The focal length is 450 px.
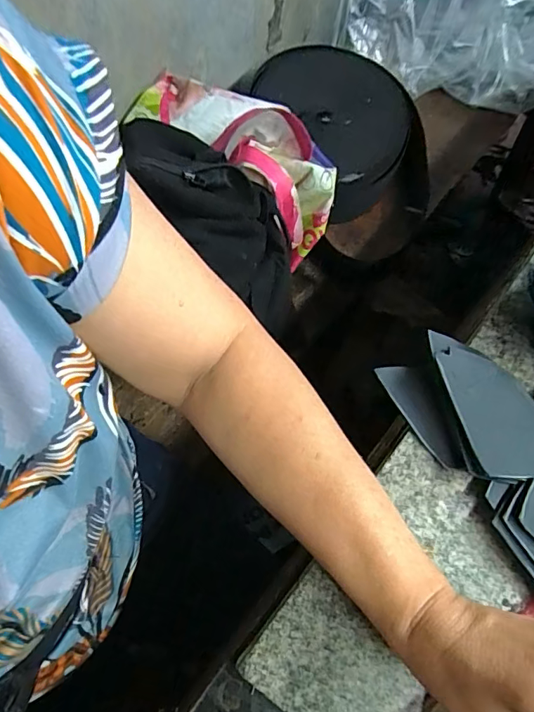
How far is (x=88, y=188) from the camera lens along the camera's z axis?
0.665ft

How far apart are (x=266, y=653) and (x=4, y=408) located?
0.695ft

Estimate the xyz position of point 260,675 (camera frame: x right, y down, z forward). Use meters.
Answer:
(-0.005, 0.207, 0.250)

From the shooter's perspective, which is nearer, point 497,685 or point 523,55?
point 497,685

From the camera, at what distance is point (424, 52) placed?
2.511ft

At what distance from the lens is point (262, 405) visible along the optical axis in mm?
277

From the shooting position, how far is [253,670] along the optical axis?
0.251 meters

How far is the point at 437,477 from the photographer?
0.308m

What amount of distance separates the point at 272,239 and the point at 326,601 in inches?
16.58

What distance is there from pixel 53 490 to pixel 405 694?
0.253 m

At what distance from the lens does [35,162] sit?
0.600 feet

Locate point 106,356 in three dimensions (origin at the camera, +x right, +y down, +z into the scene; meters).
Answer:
(-0.093, 0.008, 0.259)

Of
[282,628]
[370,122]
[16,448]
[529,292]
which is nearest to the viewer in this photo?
[16,448]

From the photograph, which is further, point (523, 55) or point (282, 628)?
point (523, 55)

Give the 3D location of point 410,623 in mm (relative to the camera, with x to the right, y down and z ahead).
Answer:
(78, 150, 223)

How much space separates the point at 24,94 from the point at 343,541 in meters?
0.247

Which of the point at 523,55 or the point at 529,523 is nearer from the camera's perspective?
the point at 529,523

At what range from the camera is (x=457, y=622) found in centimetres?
21.9

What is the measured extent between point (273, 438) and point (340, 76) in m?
0.625

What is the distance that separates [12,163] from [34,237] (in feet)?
0.085

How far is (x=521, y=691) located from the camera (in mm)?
181

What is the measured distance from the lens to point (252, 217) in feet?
1.827

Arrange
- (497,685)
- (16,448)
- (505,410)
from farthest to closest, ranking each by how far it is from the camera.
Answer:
(505,410)
(16,448)
(497,685)
